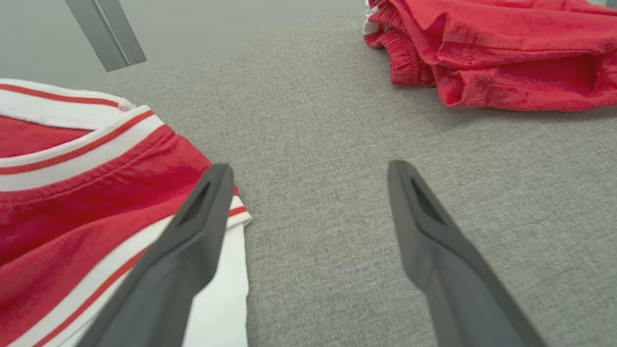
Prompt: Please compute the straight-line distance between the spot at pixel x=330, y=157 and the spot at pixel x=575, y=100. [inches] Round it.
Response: 5 in.

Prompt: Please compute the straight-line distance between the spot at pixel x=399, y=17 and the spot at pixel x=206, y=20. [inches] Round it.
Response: 19 in.

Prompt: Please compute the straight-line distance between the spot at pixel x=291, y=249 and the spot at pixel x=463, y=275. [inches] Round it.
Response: 4 in.

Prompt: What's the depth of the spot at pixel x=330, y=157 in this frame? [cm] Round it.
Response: 22 cm.

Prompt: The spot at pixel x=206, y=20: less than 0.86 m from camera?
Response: Yes.

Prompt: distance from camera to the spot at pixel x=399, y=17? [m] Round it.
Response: 0.26 m.

